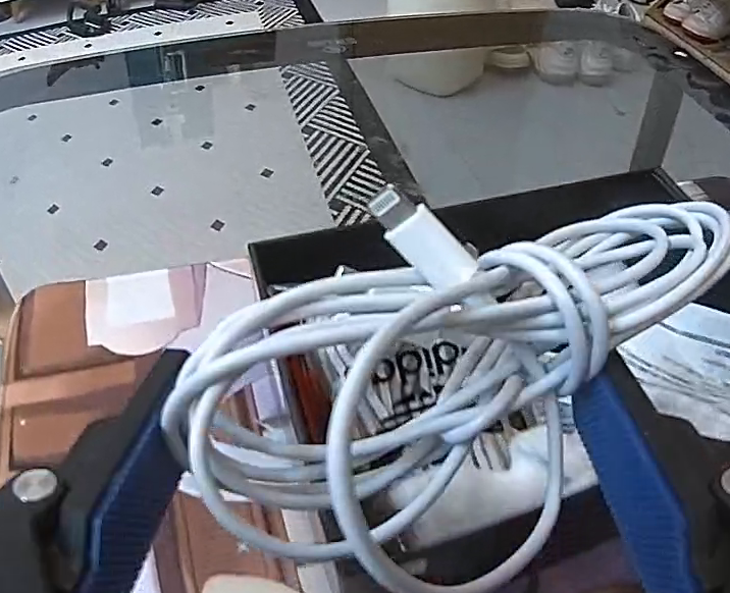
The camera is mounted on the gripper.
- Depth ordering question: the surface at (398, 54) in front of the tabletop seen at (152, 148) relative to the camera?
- no
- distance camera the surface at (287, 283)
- ~211 millimetres
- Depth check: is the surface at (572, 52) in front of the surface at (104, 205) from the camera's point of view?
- no
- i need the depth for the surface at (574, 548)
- ~198 millimetres
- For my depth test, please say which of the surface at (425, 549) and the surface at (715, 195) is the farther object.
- the surface at (715, 195)
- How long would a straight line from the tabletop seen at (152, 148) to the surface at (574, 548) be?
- ~346 millimetres
